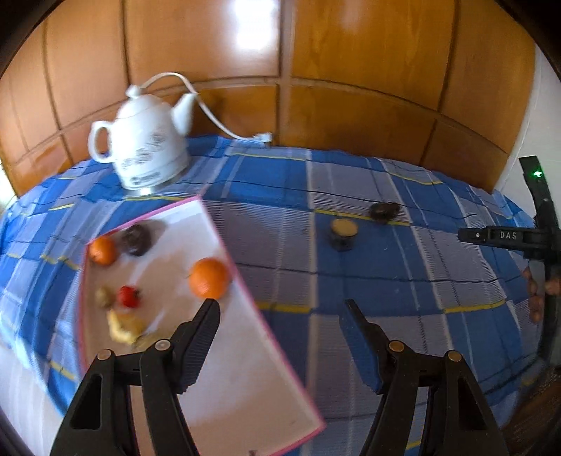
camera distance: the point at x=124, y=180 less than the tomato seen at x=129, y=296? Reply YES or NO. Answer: NO.
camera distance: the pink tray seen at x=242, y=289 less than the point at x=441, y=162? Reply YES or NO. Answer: YES.
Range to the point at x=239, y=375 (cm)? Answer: ~16.1 centimetres.
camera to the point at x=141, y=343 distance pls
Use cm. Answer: ~14.7 centimetres.
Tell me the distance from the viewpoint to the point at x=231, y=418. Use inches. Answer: ~5.3 inches.
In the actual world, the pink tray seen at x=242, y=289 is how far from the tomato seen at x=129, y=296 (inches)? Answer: ~4.9 inches.
